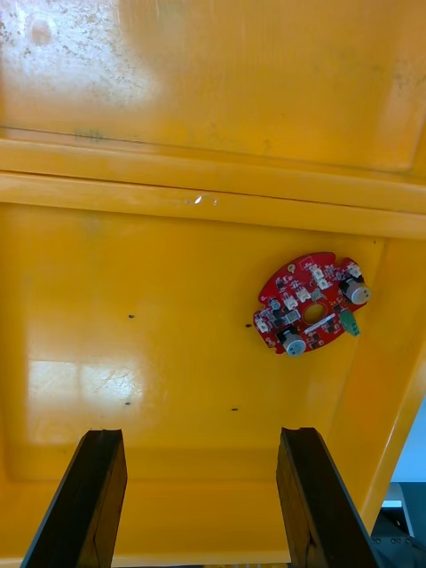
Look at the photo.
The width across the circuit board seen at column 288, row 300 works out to 3.4 in.
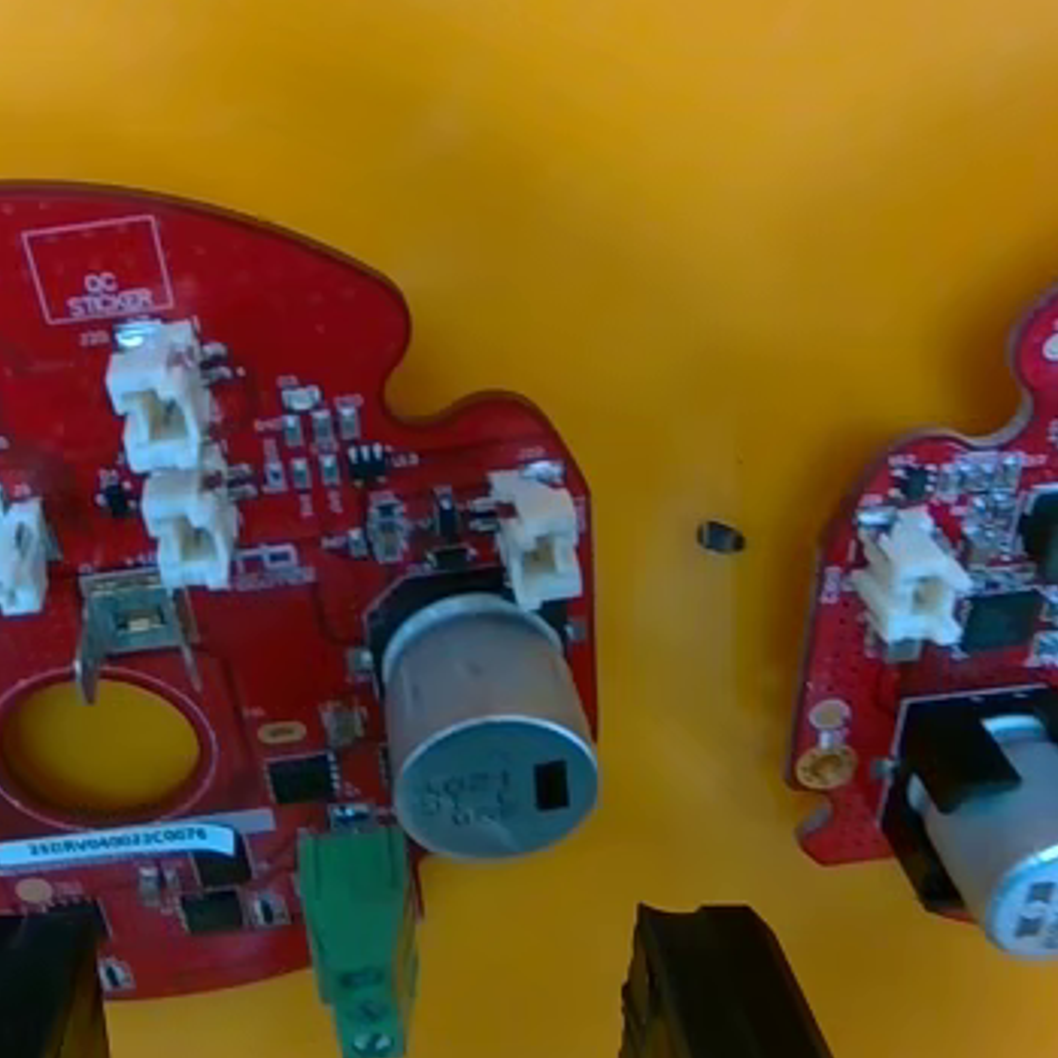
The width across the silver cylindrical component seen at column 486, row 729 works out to 0.6 in.
